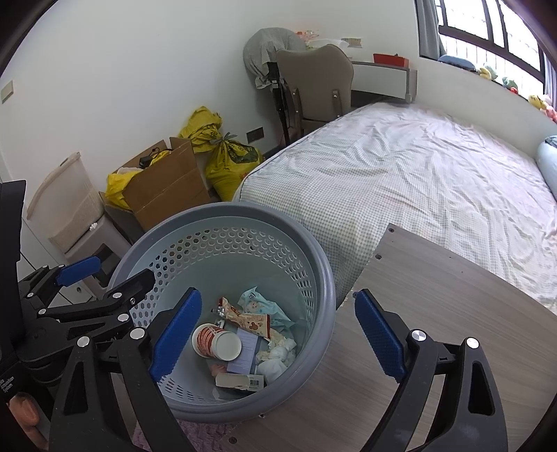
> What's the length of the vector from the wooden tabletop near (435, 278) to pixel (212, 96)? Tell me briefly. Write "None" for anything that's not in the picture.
142.1 cm
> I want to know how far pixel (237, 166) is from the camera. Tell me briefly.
120.9 cm from the camera.
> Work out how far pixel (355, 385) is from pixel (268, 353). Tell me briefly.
Somewhere around 24.3 cm.
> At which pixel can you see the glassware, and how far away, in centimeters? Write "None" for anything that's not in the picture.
None
